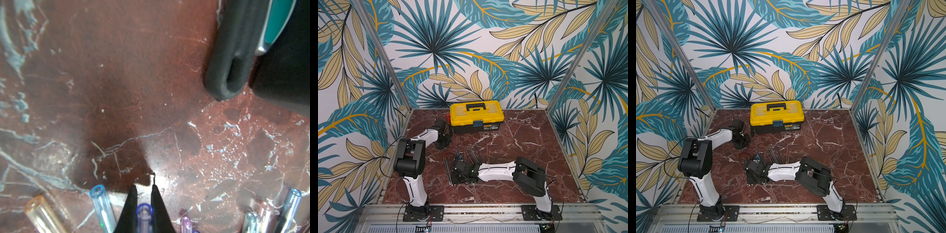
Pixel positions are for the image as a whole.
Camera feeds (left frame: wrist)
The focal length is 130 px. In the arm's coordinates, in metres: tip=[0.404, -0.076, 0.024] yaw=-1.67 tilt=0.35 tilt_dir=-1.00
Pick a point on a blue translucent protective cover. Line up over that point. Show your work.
Blue translucent protective cover: pixel (144, 214)
Spot straight below the gripper: (144, 190)
Offset right in the picture ≈ -0.003 m
Offset up in the picture ≈ -0.005 m
Picture right, in the arm's axes = (cos(yaw), sin(yaw)) = (cos(-1.67), sin(-1.67)) = (-0.099, -0.995)
Picture up, in the arm's axes = (-sin(yaw), cos(yaw)) = (0.995, -0.099)
Move = offset right * picture right + offset up * picture up = -0.003 * (-0.099, -0.995) + (-0.005) * (0.995, -0.099) = (-0.005, 0.003) m
Target = tip + move = (0.404, -0.076) + (-0.005, 0.003) = (0.399, -0.073) m
Distance to move = sqrt((-0.005)^2 + 0.003^2) = 0.006 m
Lined up before the move (within 0.02 m)? 0.006 < 0.02, so yes
